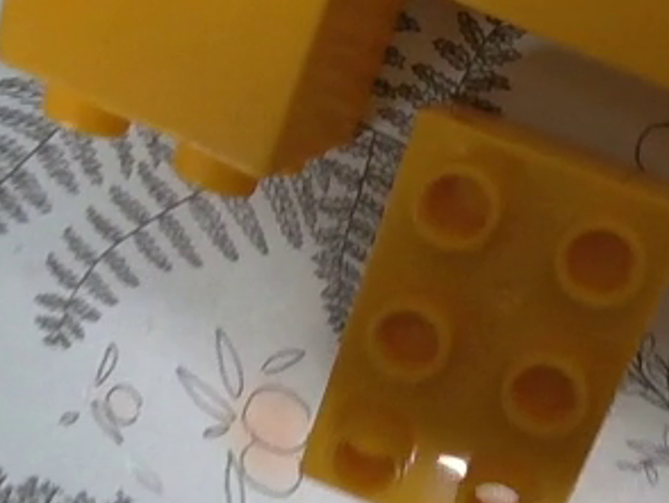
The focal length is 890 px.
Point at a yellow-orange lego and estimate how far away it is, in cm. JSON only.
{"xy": [522, 262], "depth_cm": 9.6}
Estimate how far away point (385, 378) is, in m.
0.103
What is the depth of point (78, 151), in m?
0.125
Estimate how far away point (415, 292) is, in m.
0.100
